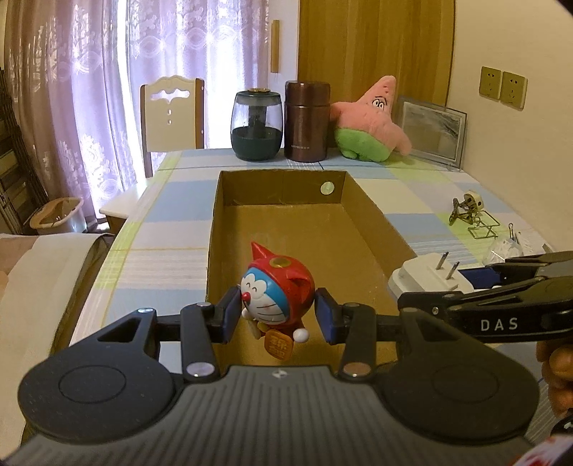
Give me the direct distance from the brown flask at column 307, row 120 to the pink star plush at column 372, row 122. 0.156 m
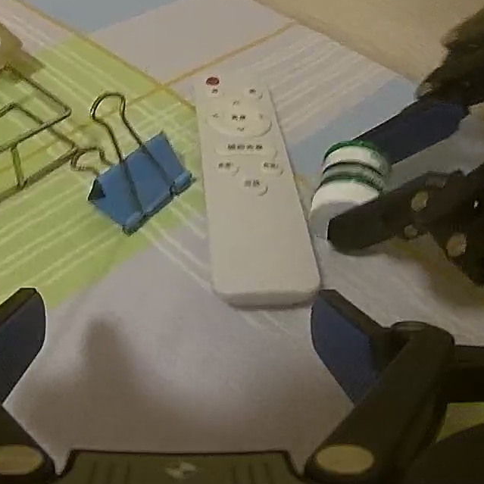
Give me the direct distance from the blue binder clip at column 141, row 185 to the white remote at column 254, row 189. 0.046 m
